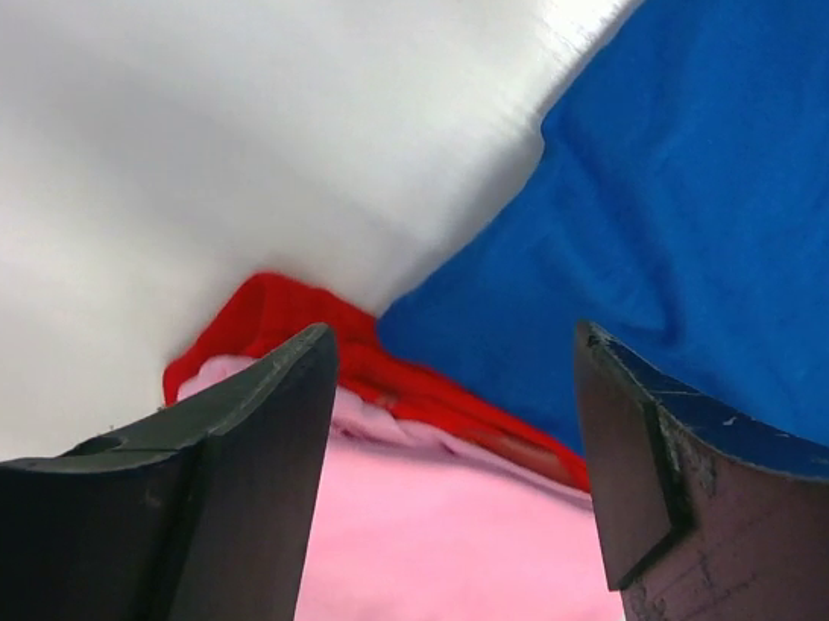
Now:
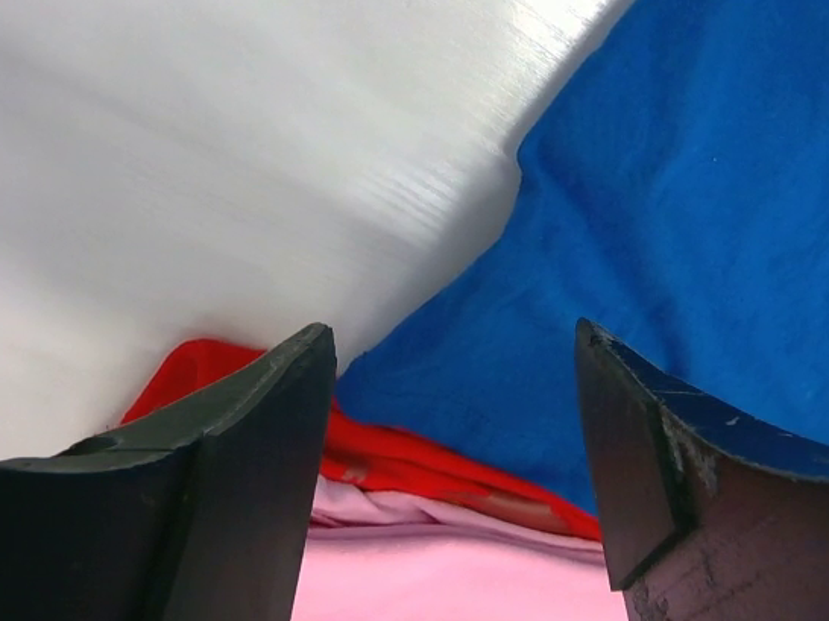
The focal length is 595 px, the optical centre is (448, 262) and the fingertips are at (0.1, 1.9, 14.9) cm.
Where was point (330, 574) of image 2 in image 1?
[359, 484]
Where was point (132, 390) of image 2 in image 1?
[207, 319]
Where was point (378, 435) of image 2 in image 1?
[410, 371]
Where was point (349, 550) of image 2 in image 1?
[377, 464]
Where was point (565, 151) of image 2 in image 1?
[580, 125]
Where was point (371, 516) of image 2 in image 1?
[398, 439]
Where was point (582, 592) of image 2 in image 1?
[578, 537]
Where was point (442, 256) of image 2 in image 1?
[473, 211]
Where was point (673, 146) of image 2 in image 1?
[672, 124]
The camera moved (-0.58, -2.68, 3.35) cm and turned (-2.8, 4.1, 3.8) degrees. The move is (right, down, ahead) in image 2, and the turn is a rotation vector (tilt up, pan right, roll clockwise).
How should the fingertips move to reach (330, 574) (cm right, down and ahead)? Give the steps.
In image 1: (359, 484)
Lens distortion: small
Corrected for the turn = (359, 484) rotated by (2.8, -4.1, -3.8) degrees = (331, 461)
Disparity in y = 461 − 574 = -113 px
Pixels from centre = 461 − 262 = 199 px
Depth = (focal length × move down − pixels from centre × move ahead) / disparity = (595 × (-2.68) − 199 × 3.35) / (-113) = (-1594.6 − 666.65) / (-113) = -2261.25 / (-113) = 20.0 cm
Right of the camera = (x − centre x) × depth / focal length = (330 − 448) × 20.0 / 595 = -4.0 cm
Down from the camera = (y − centre y) × depth / focal length = (574 − 262) × 20.0 / 595 = 10.5 cm
From the fingertips = (right, down, depth) − fingertips = (-4.0, 10.5, 20.0) − (0.1, 1.9, 14.9) = (-4.1, 8.6, 5.1) cm
Between the fingers? no
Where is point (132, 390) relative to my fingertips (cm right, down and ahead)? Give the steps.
In image 1: (207, 319)
Lens distortion: small
Corrected for the turn = (207, 319) rotated by (2.8, -4.1, -3.8) degrees = (161, 309)
Disparity in y = 309 − 390 = -81 px
Pixels from centre = 309 − 262 = 47 px
Depth = (focal length × move down − pixels from centre × move ahead) / disparity = (595 × (-2.68) − 47 × 3.35) / (-81) = (-1594.6 − 157.45) / (-81) = -1752.05 / (-81) = 21.6 cm
Right of the camera = (x − centre x) × depth / focal length = (132 − 448) × 21.6 / 595 = -11.5 cm
Down from the camera = (y − centre y) × depth / focal length = (390 − 262) × 21.6 / 595 = 4.6 cm
From the fingertips = (right, down, depth) − fingertips = (-11.5, 4.6, 21.6) − (0.1, 1.9, 14.9) = (-11.6, 2.7, 6.7) cm
Between the fingers? no
